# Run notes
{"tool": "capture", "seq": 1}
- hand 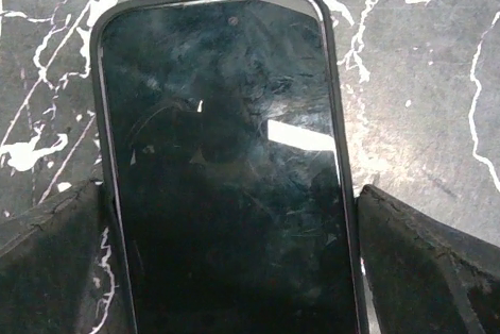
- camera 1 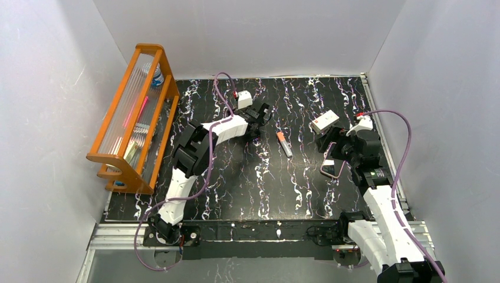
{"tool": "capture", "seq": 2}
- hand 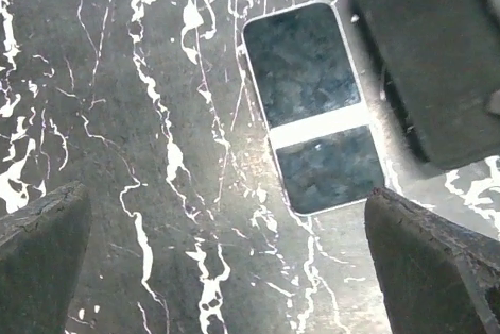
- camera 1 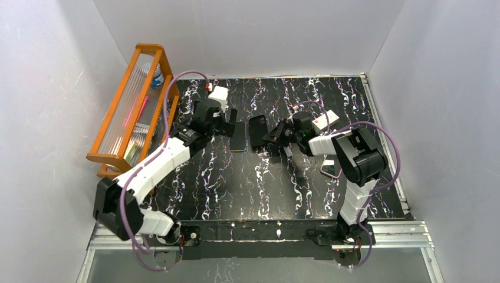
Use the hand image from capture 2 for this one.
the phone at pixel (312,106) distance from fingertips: 197 millimeters
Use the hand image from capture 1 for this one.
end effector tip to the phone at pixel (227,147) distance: 19 millimeters
